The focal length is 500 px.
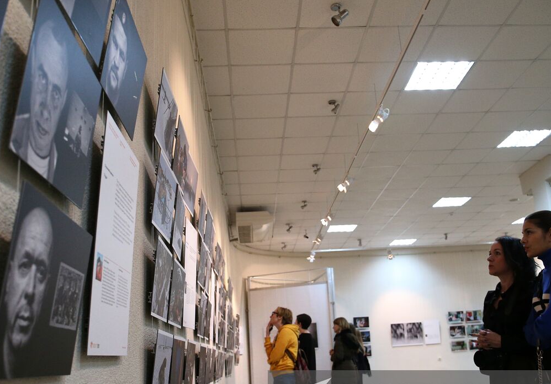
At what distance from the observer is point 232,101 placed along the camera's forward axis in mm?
5967

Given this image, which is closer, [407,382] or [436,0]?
[436,0]

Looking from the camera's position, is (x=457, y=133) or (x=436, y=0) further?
(x=457, y=133)

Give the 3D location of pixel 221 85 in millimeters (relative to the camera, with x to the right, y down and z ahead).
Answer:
(-617, -1192, 5621)

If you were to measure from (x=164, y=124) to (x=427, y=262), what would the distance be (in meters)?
14.6

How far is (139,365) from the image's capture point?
1.91 m

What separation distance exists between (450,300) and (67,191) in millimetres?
15934

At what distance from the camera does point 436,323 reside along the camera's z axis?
600 inches

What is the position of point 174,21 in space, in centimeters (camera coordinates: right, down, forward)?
(-69, -115, 337)

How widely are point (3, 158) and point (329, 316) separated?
11158mm

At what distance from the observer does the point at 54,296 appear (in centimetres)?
102

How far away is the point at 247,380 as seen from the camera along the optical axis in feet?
41.0

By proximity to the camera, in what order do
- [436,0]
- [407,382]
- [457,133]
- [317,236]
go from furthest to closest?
1. [407,382]
2. [317,236]
3. [457,133]
4. [436,0]

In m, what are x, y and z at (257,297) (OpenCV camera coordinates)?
(-0.46, 2.64, 12.37)

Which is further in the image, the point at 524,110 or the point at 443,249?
the point at 443,249

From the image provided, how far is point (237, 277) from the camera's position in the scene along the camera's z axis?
11.8m

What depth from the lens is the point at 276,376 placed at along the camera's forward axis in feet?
18.1

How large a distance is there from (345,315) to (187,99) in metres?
12.4

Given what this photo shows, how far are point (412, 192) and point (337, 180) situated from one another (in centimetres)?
182

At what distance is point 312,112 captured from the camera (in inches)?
251

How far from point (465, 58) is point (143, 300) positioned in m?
4.73

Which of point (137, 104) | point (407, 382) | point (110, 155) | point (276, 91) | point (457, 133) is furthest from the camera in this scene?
point (407, 382)

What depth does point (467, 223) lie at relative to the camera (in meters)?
12.8
